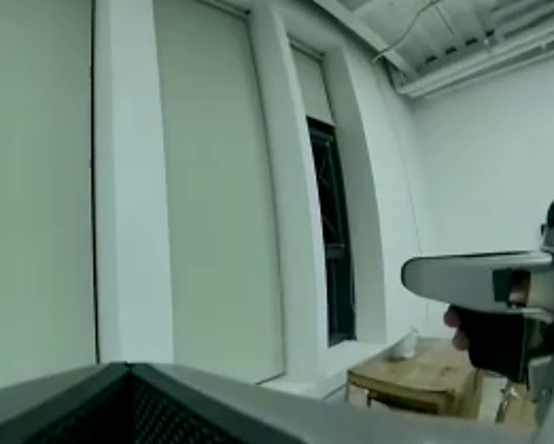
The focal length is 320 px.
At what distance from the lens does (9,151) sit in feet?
2.457

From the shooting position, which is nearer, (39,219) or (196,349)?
(39,219)

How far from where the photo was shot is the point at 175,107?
1293mm

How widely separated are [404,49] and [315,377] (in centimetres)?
260.6

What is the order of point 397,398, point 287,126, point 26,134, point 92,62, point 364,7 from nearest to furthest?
point 26,134 < point 92,62 < point 397,398 < point 287,126 < point 364,7

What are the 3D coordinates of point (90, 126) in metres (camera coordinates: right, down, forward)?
(-0.650, -0.359, 0.995)

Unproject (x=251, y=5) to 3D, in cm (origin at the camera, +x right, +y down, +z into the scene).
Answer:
(-5.2, -126.2, 173.5)

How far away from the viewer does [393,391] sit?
4.096 ft

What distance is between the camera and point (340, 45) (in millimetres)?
2304

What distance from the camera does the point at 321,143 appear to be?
2283 millimetres

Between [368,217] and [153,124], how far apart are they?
158.7 cm

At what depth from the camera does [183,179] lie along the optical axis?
127.4cm

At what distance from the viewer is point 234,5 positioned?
5.554 feet

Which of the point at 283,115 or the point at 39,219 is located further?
the point at 283,115

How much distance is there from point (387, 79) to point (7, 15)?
2897 mm

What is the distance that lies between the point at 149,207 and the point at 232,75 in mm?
966

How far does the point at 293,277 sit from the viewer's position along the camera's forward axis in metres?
1.651

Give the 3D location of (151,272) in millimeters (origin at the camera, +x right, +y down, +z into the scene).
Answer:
(-386, 170, 972)

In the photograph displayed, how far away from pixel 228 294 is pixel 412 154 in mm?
2253

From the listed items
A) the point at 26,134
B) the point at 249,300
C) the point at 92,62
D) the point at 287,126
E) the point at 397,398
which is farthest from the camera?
the point at 287,126

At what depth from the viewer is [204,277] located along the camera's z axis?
1.298 m

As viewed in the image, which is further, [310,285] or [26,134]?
[310,285]

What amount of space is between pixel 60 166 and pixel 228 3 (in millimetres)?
1420
